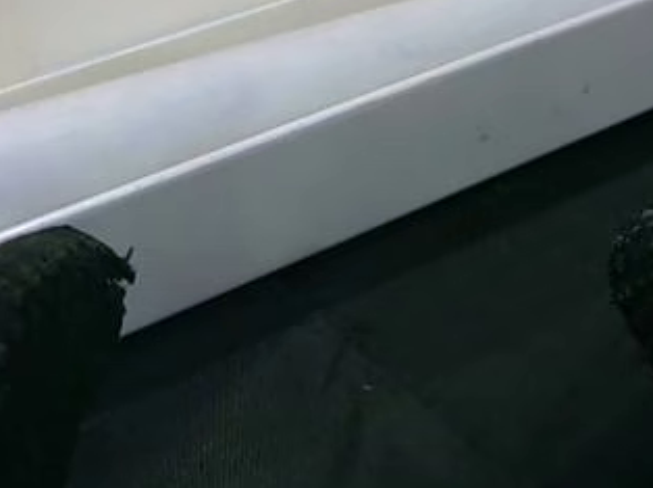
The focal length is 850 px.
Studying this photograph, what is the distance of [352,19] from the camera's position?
0.20m

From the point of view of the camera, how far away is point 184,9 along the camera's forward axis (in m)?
0.26

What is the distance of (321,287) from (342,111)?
4.2 centimetres

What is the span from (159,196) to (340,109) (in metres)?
0.04

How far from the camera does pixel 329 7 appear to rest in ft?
0.69

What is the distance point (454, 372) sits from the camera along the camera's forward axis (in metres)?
0.17

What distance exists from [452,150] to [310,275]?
0.04 meters

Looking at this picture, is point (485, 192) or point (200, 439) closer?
point (200, 439)

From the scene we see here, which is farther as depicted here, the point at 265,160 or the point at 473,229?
the point at 473,229

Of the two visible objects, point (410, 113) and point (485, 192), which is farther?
point (485, 192)

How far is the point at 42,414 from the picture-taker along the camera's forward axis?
0.259ft

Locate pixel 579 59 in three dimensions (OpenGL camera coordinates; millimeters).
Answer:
(57, 42, -191)

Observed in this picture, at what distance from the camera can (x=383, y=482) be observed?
0.507 ft

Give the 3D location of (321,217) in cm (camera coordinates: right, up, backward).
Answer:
(-0.1, 0.6, -18.0)

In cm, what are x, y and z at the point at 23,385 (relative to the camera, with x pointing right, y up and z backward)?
(-2.6, -1.2, -7.5)

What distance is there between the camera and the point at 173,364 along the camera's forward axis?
175mm

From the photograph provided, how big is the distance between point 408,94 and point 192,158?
0.05 m

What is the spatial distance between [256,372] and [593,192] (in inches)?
3.72

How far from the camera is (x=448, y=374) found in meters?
0.17

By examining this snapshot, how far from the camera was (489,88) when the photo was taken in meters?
0.18
